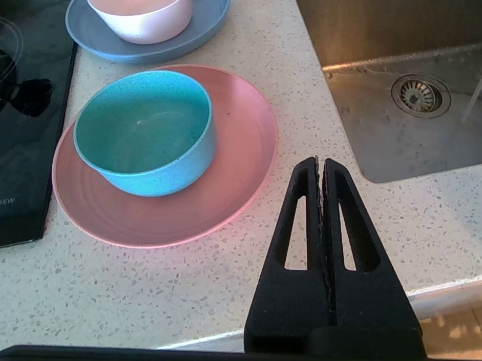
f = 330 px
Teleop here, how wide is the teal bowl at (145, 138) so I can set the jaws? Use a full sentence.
The teal bowl at (145, 138) is approximately 11.5 centimeters in width.

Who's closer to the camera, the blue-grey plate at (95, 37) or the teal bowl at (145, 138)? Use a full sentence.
Of the blue-grey plate at (95, 37) and the teal bowl at (145, 138), the one in front from the camera's view is the teal bowl.

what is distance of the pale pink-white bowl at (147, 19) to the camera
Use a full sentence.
Measured from the camera, the pale pink-white bowl at (147, 19) is 36.8 centimeters away.

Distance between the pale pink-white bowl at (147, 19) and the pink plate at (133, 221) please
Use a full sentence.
Going straight from the pale pink-white bowl at (147, 19) to the pink plate at (133, 221) covers 23.0 centimeters.

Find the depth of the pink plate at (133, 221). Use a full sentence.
By my estimate, the pink plate at (133, 221) is 29.3 centimeters from the camera.

